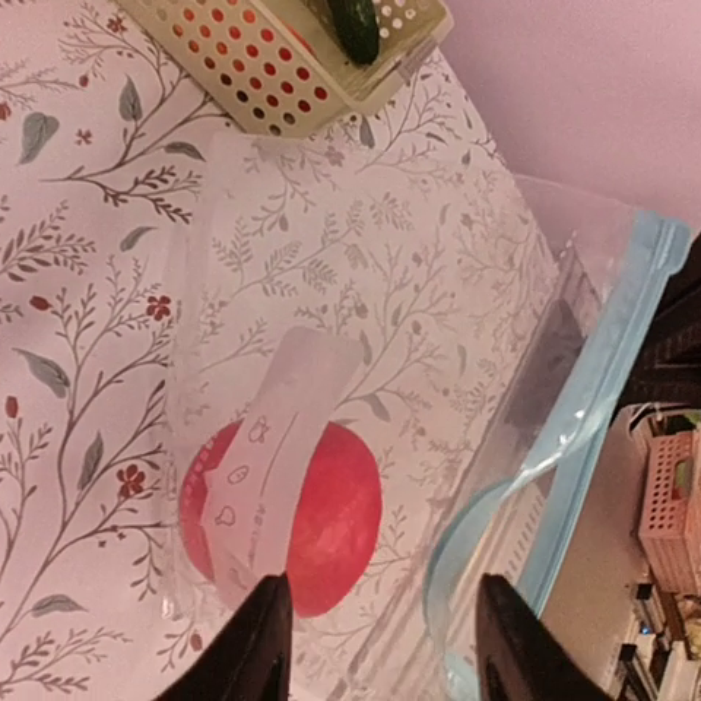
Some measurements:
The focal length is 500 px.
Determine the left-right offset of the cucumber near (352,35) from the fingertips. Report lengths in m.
left: 0.026 m
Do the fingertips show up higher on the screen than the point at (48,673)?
yes
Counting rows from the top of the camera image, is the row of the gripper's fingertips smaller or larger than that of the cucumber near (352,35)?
larger
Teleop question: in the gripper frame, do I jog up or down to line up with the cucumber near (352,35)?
up
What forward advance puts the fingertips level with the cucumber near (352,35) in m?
~0.362 m
